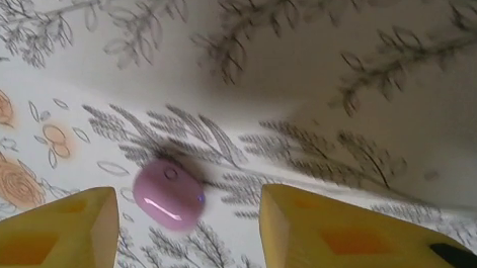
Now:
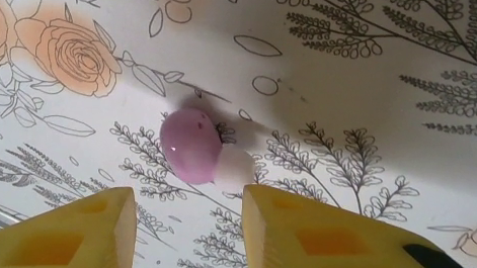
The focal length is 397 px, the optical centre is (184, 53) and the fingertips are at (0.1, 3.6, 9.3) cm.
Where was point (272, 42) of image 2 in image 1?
[121, 166]
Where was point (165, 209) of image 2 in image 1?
out of view
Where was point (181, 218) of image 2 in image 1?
out of view
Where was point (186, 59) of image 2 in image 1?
[78, 181]
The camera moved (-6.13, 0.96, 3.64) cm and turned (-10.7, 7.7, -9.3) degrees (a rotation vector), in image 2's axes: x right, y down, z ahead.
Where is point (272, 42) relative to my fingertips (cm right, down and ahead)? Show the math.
Same point in image 1: (121, 166)
Lens distortion: small
Without the rotation = (121, 166) rotated by (10.7, -7.7, 9.3) degrees = (56, 76)
Shift in x = 56 - 272 = -216 px
Pixels from centre = 56 - 184 = -128 px
Depth = (focal length * move right - pixels from centre * move ahead) / shift = (397 * (-6.13) - (-128) * 3.64) / (-216) = (-2433.61 - (-465.92)) / (-216) = -1967.69 / (-216) = 9.1 cm
Right of the camera = (x - centre x) * depth / focal length = (272 - 184) * 9.1 / 397 = 2.0 cm
Down from the camera = (y - centre y) * depth / focal length = (42 - 53) * 9.1 / 397 = -0.3 cm
From the fingertips = (right, down, depth) - fingertips = (2.0, -0.3, 9.1) - (0.1, 3.6, 9.3) = (1.9, -3.9, -0.2) cm
Between the fingers? no
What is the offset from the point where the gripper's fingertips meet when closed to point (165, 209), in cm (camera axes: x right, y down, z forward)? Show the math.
Same point in image 1: out of view, so can't triangulate
Depth by eye: about 14.1 cm
Right of the camera = (x - centre x) * depth / focal length = (165 - 184) * 14.1 / 397 = -0.7 cm
Down from the camera = (y - centre y) * depth / focal length = (209 - 53) * 14.1 / 397 = 5.5 cm
From the fingertips = (right, down, depth) - fingertips = (-0.7, 5.5, 14.1) - (0.1, 3.6, 9.3) = (-0.8, 1.9, 4.8) cm
Between the fingers? no
